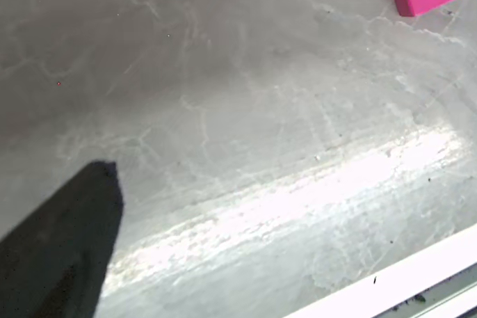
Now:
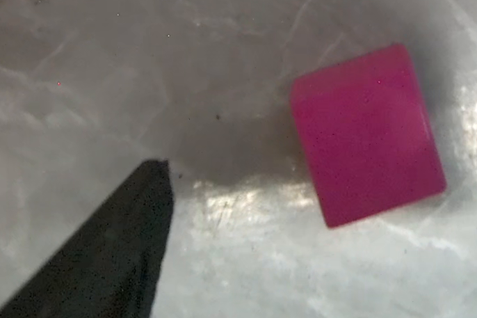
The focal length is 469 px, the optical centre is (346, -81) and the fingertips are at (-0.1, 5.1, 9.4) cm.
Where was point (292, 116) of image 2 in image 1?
out of view
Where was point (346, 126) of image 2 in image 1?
out of view
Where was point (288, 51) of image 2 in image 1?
out of view
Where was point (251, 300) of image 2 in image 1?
[367, 79]
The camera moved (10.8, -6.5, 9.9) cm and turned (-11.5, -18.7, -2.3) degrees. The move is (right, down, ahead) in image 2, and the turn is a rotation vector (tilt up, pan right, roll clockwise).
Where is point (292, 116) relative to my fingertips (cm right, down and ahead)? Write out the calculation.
In image 1: out of view, so can't triangulate
Depth by eye: about 12.2 cm
Right of the camera: about -1.4 cm
Down from the camera: about 4.8 cm
From the fingertips = (right, down, depth) - fingertips = (-1.4, 4.8, 12.2) - (-0.1, 5.1, 9.4) = (-1.3, -0.3, 2.8) cm
Between the fingers? no
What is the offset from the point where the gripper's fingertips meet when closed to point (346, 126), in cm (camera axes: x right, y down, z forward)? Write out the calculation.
In image 1: out of view, so can't triangulate
Depth by eye: about 10.8 cm
Right of the camera: about 0.0 cm
Down from the camera: about 4.5 cm
From the fingertips = (right, down, depth) - fingertips = (0.0, 4.5, 10.8) - (-0.1, 5.1, 9.4) = (0.1, -0.6, 1.4) cm
Between the fingers? no
